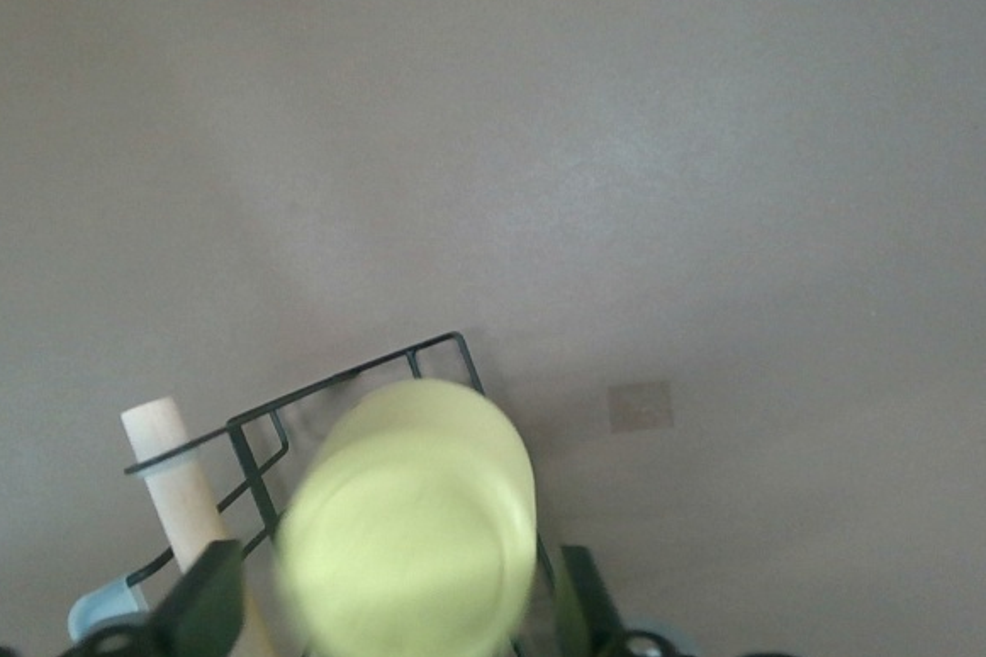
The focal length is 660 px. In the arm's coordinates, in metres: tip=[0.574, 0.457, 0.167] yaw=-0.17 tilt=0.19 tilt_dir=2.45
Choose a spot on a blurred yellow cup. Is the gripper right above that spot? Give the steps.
Blurred yellow cup: at (406, 540)
Where the gripper would land: (404, 569)
Offset right in the image ≈ 0.002 m
Offset up in the image ≈ 0.008 m
Image right, in the arm's axes = (cos(yaw), sin(yaw)) = (cos(-0.17), sin(-0.17)) = (0.986, -0.169)
Image up, in the arm's axes = (-sin(yaw), cos(yaw)) = (0.169, 0.986)
Move = offset right * image right + offset up * image up = 0.002 * (0.986, -0.169) + 0.008 * (0.169, 0.986) = (0.003, 0.008) m
Goal = tip + move = (0.574, 0.457) + (0.003, 0.008) = (0.577, 0.465) m
Length of the move = sqrt(0.003^2 + 0.008^2) = 0.009 m
Lined up (within 0.02 m)? 0.009 < 0.02, so yes
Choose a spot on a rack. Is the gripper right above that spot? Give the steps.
Rack: at (357, 382)
Where the gripper would land: (404, 569)
Offset right in the image ≈ -0.062 m
Offset up in the image ≈ 0.029 m
Image right, in the arm's axes = (cos(yaw), sin(yaw)) = (cos(-0.17), sin(-0.17)) = (0.986, -0.169)
Image up, in the arm's axes = (-sin(yaw), cos(yaw)) = (0.169, 0.986)
Move = offset right * image right + offset up * image up = -0.062 * (0.986, -0.169) + 0.029 * (0.169, 0.986) = (-0.056, 0.039) m
Goal = tip + move = (0.574, 0.457) + (-0.056, 0.039) = (0.518, 0.496) m
Length of the move = sqrt((-0.056)^2 + 0.039^2) = 0.068 m
Lined up (within 0.02 m)? 0.068 >= 0.02, so no
